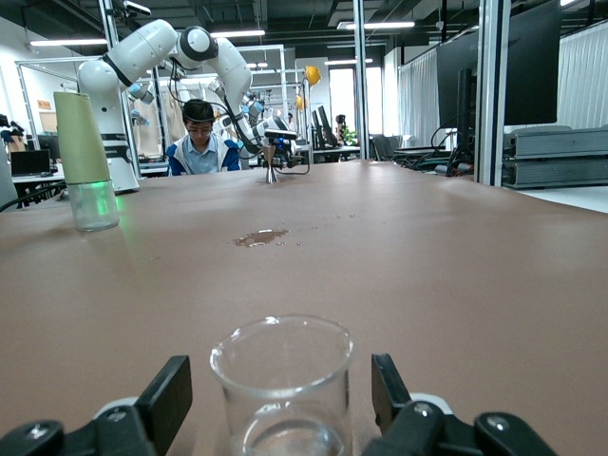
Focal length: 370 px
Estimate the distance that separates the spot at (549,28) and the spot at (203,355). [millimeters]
1227

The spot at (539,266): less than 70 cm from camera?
Yes.

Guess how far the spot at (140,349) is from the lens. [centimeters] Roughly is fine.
25

